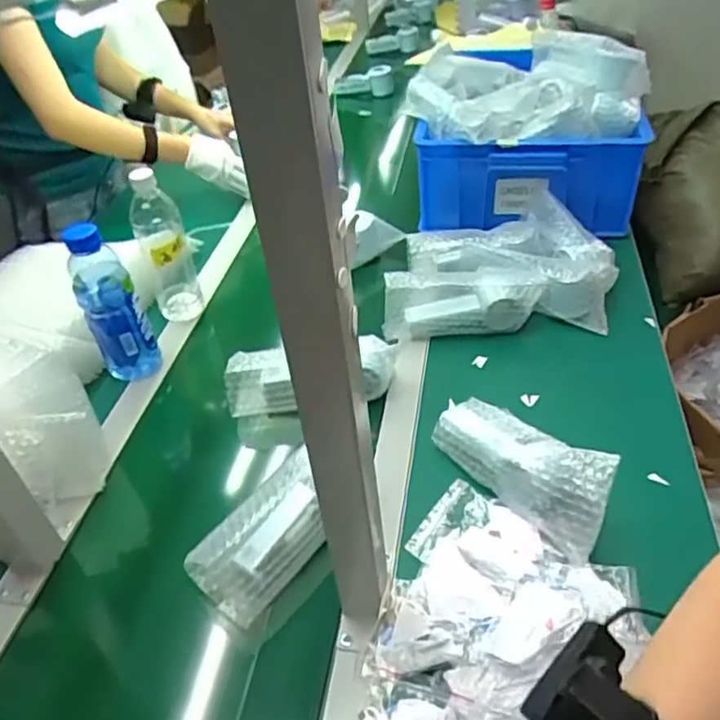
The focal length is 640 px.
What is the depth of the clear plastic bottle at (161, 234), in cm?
91.2
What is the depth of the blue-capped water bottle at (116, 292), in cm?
82.1
